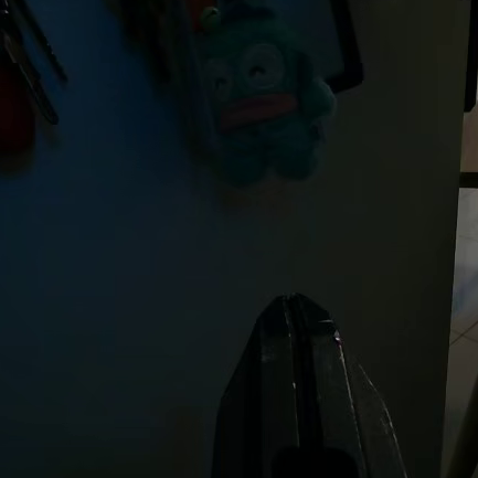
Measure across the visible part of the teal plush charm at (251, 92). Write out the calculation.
True span ≈ 6.4 cm
Edges: (209, 100), (324, 81)
Span in pixels = √((324 - 209)² + (100 - 81)²) = 117 px
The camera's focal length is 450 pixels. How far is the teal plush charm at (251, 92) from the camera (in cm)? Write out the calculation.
Distance from the camera = focal length · true span / span in pixels = 450 · 6.4 / 117 = 24.6 cm
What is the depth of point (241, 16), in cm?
24.2
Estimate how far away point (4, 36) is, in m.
0.18
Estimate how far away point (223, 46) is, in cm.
24.3
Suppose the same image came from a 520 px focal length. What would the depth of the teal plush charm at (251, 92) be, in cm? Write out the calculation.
Distance from the camera = focal length · true span / span in pixels = 520 · 6.4 / 117 = 28.4 cm
